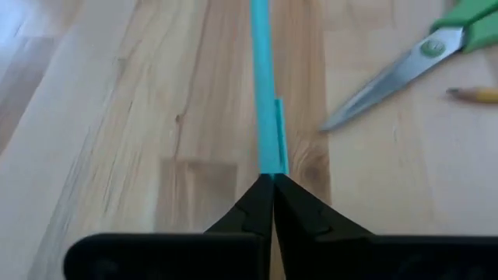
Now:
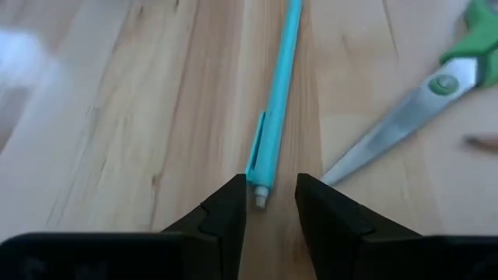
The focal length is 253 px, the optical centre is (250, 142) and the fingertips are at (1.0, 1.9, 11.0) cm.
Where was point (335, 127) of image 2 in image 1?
[339, 80]
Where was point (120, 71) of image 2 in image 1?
[143, 26]
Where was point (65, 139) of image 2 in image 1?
[93, 84]
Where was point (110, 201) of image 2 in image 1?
[138, 135]
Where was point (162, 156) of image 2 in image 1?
[185, 98]
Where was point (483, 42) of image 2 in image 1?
[468, 13]
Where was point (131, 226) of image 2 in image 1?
[156, 162]
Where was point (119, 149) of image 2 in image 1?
[145, 92]
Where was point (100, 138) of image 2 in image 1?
[126, 82]
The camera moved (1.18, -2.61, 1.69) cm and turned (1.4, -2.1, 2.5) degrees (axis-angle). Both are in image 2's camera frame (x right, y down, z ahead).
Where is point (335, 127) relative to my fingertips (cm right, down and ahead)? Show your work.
Match in image 1: (339, 80)
Lens distortion: small
With the camera's turn undone = (339, 80) rotated by (-1.4, 2.1, -2.5) degrees = (346, 82)
Parallax in y = 82 - 127 = -45 px
Pixels from centre = 82 - 142 = -60 px
Depth = (focal length * move down - pixels from centre * move ahead) / parallax = (253 * (-2.61) - (-60) * 1.69) / (-45) = (-660.33 - (-101.4)) / (-45) = -558.93 / (-45) = 12.4 cm
Right of the camera = (x - centre x) * depth / focal length = (335 - 250) * 12.4 / 253 = 4.2 cm
Down from the camera = (y - centre y) * depth / focal length = (127 - 142) * 12.4 / 253 = -0.7 cm
Offset = (right, down, depth) - fingertips = (4.2, -0.7, 12.4) - (1.0, 1.9, 11.0) = (3.2, -2.6, 1.4) cm
Between the fingers? no
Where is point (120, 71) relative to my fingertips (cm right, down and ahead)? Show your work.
Match in image 1: (143, 26)
Lens distortion: small
With the camera's turn undone = (143, 26) rotated by (-1.4, 2.1, -2.5) degrees = (150, 39)
Parallax in y = 39 - 71 = -32 px
Pixels from centre = 39 - 142 = -103 px
Depth = (focal length * move down - pixels from centre * move ahead) / parallax = (253 * (-2.61) - (-103) * 1.69) / (-32) = (-660.33 - (-174.07)) / (-32) = -486.26 / (-32) = 15.2 cm
Right of the camera = (x - centre x) * depth / focal length = (120 - 250) * 15.2 / 253 = -7.8 cm
Down from the camera = (y - centre y) * depth / focal length = (71 - 142) * 15.2 / 253 = -4.3 cm
Offset = (right, down, depth) - fingertips = (-7.8, -4.3, 15.2) - (1.0, 1.9, 11.0) = (-8.8, -6.2, 4.2) cm
Between the fingers? no
